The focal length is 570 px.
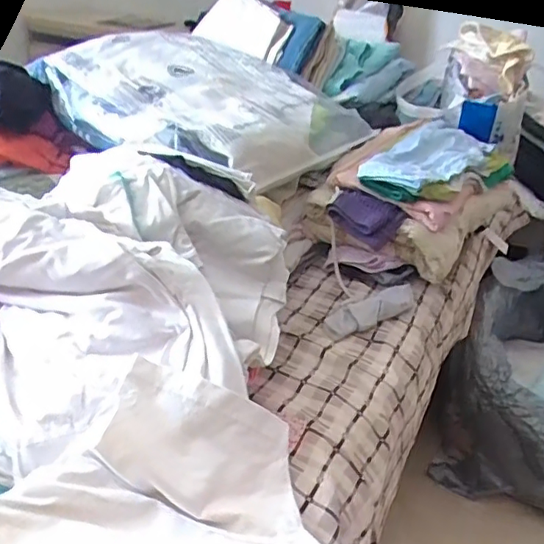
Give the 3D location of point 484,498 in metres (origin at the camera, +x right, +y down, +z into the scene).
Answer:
(0.467, 0.498, 1.252)

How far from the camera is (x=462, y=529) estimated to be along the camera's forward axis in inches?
48.90

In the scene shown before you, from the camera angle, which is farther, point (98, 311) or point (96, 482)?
point (98, 311)

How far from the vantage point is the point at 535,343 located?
1.488m

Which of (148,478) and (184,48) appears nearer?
(148,478)

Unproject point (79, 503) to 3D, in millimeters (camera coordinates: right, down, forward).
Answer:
(-165, 197, 487)

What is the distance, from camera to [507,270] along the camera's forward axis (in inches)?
51.48

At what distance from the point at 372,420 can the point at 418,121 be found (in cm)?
70.8

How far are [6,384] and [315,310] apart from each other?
444 millimetres

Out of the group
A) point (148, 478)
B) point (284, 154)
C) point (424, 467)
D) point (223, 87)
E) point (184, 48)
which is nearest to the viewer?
point (148, 478)

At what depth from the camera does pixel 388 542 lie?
4.126ft

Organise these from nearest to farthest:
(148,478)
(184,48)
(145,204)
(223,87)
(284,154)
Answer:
(148,478) → (145,204) → (284,154) → (223,87) → (184,48)

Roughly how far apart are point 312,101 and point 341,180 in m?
0.190

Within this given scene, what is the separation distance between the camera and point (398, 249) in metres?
0.915

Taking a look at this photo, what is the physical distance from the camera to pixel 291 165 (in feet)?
3.095

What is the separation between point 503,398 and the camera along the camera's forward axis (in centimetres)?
114.1

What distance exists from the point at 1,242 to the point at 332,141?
620 millimetres

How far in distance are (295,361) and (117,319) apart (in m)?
0.261

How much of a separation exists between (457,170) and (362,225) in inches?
7.86

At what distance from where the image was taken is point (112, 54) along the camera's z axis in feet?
3.563

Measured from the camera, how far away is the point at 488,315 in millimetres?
1241

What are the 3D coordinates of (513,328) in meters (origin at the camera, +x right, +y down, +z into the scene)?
(0.613, 0.145, 1.447)

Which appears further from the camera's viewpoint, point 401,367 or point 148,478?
point 401,367
